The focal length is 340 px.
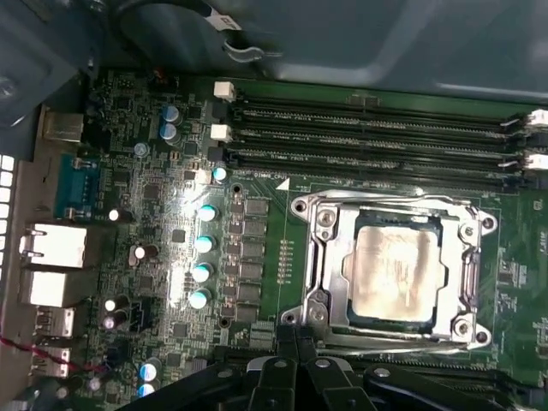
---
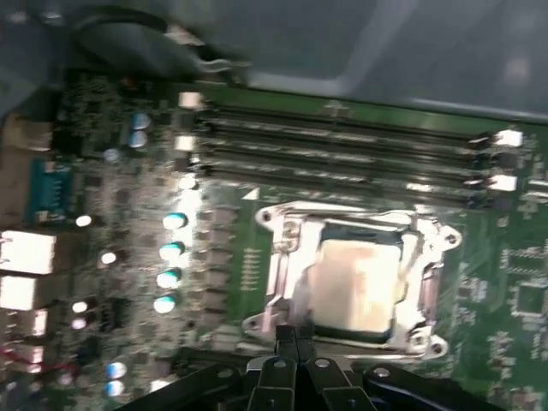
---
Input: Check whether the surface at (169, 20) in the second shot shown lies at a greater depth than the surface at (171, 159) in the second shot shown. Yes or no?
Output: no
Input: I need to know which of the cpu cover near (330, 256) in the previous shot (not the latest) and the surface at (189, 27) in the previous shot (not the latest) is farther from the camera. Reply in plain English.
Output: The cpu cover near (330, 256) in the previous shot (not the latest) is more distant.
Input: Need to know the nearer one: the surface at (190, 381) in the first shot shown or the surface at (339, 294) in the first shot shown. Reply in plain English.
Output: The surface at (190, 381) in the first shot shown is closer to the camera.
